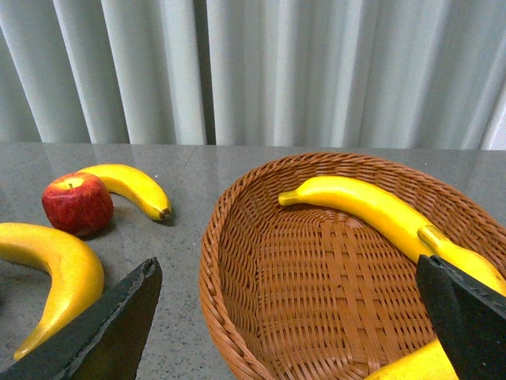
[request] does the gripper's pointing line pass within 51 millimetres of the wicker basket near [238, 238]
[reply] No.
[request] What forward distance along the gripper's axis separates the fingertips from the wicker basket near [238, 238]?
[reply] Something like 0.170 metres.
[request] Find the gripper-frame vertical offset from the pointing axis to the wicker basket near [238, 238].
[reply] It's 0.123 metres down.
